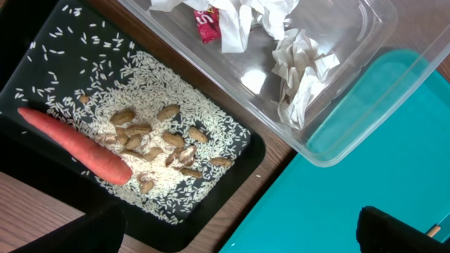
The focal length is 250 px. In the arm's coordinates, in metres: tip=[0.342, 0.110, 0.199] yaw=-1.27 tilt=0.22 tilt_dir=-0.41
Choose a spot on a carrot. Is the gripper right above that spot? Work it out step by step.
Carrot: pixel (102, 162)
Going straight down, the gripper lands at: (215, 108)
Gap right in the image ≈ -0.127 m
Gap up in the image ≈ -0.054 m
Image right, in the arm's axes = (cos(yaw), sin(yaw)) = (cos(-1.27), sin(-1.27)) = (0.296, -0.955)
Image up, in the arm's axes = (-sin(yaw), cos(yaw)) = (0.955, 0.296)
Move = gap right · image right + gap up · image up = -0.127 · (0.296, -0.955) + (-0.054) · (0.955, 0.296) = (-0.089, 0.105) m
Target = tip + move = (0.342, 0.110) + (-0.089, 0.105) = (0.253, 0.215) m
Length of the move = √((-0.089)² + 0.105²) = 0.138 m
Lined up (within 0.02 m)? 0.138 ≥ 0.02, so no
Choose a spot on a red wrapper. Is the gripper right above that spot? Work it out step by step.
Red wrapper: pixel (206, 17)
Going straight down, the gripper lands at: (215, 108)
Gap right in the image ≈ -0.009 m
Gap up in the image ≈ 0.094 m
Image right, in the arm's axes = (cos(yaw), sin(yaw)) = (cos(-1.27), sin(-1.27)) = (0.296, -0.955)
Image up, in the arm's axes = (-sin(yaw), cos(yaw)) = (0.955, 0.296)
Move = gap right · image right + gap up · image up = -0.009 · (0.296, -0.955) + 0.094 · (0.955, 0.296) = (0.087, 0.036) m
Target = tip + move = (0.342, 0.110) + (0.087, 0.036) = (0.429, 0.146) m
Length of the move = √(0.087² + 0.036²) = 0.094 m
Lined up (within 0.02 m)? 0.094 ≥ 0.02, so no
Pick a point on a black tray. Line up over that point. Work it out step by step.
Black tray: pixel (38, 163)
Going straight down, the gripper lands at: (215, 108)
Gap right in the image ≈ -0.201 m
Gap up in the image ≈ -0.057 m
Image right, in the arm's axes = (cos(yaw), sin(yaw)) = (cos(-1.27), sin(-1.27)) = (0.296, -0.955)
Image up, in the arm's axes = (-sin(yaw), cos(yaw)) = (0.955, 0.296)
Move = gap right · image right + gap up · image up = -0.201 · (0.296, -0.955) + (-0.057) · (0.955, 0.296) = (-0.114, 0.175) m
Target = tip + move = (0.342, 0.110) + (-0.114, 0.175) = (0.228, 0.285) m
Length of the move = √((-0.114)² + 0.175²) = 0.209 m
Lined up before the move (within 0.02 m)? 0.209 ≥ 0.02, so no
